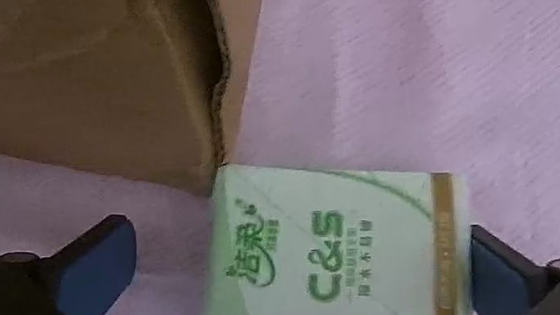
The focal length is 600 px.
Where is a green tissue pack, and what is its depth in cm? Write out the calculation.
Pixel: (318, 259)
Endpoints: (210, 256), (469, 267)
Span in the image = √((469 - 210)² + (267 - 256)²) = 259 px
Real span ≈ 5.8 cm
Distance = focal length × real span / span in the image = 600 × 5.8 / 259 = 13.4 cm
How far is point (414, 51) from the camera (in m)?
0.190
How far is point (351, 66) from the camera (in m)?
0.187
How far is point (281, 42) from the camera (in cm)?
19.1
